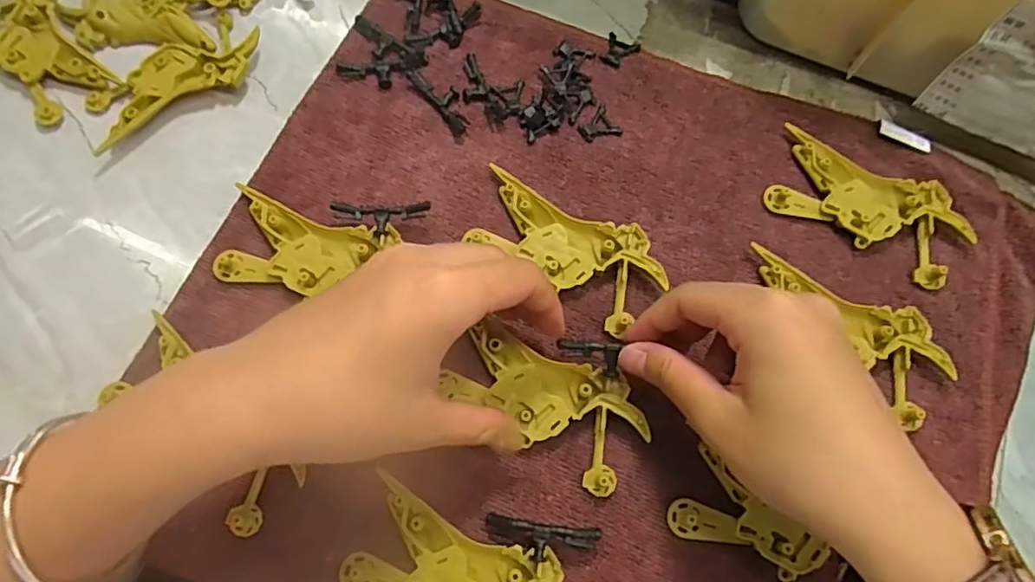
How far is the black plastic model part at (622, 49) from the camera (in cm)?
34.4
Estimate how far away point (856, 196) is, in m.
0.309
